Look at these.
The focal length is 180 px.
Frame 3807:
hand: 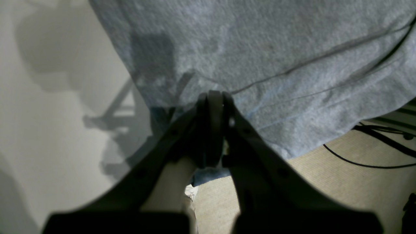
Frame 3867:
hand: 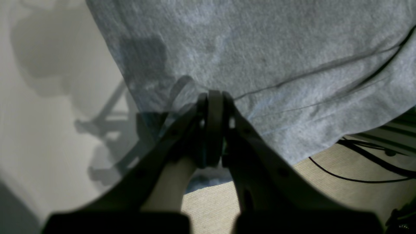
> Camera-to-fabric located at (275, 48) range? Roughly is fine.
20 cm.
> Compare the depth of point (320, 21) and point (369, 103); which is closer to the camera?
Point (320, 21).
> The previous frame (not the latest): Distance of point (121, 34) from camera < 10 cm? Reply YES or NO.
NO.
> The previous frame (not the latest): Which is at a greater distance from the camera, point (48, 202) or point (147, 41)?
Point (48, 202).
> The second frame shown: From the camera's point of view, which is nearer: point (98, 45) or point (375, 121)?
Point (98, 45).
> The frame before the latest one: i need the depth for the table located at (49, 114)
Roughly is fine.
20 cm.
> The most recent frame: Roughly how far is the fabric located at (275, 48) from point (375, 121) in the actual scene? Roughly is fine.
20 cm.
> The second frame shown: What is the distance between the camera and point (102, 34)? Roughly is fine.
18 cm.
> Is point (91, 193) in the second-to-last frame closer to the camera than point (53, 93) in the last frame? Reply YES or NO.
NO.
